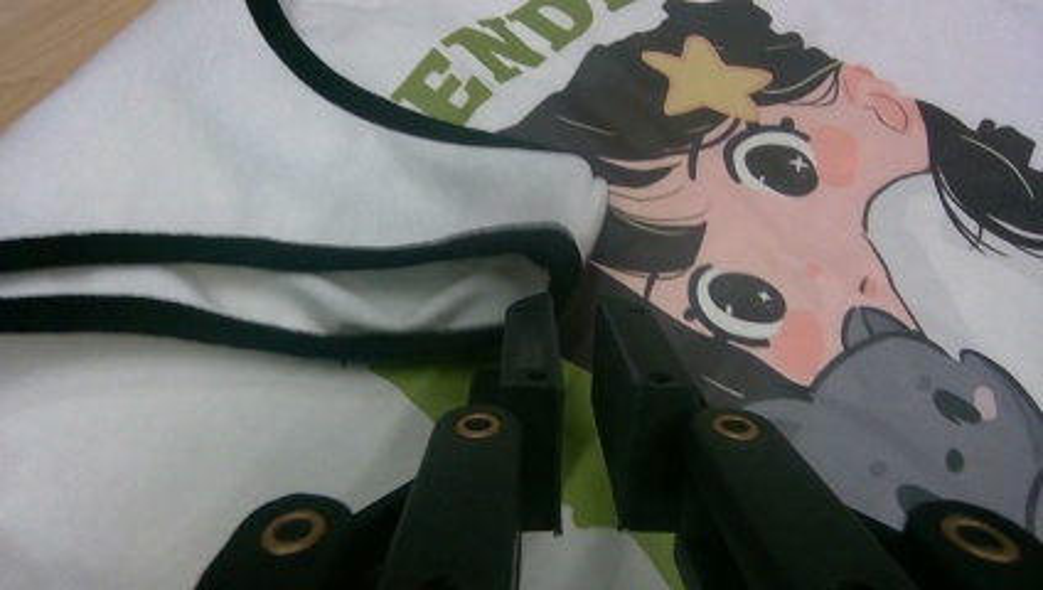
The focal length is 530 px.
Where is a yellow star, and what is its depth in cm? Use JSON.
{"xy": [712, 84], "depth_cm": 15.8}
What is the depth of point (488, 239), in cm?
11.0
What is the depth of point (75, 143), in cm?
13.8
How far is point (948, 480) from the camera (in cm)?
11.0
